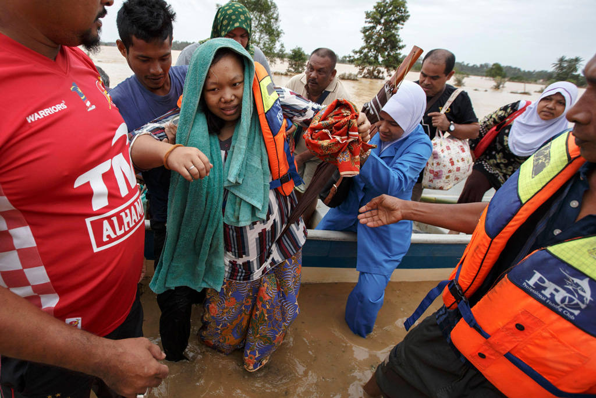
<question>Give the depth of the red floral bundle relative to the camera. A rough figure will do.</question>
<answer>roughly 1.2 m</answer>
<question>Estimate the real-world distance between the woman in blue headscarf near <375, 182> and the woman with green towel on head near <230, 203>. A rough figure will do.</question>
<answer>roughly 0.8 m</answer>
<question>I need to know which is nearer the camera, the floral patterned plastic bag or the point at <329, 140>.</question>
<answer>the point at <329, 140></answer>
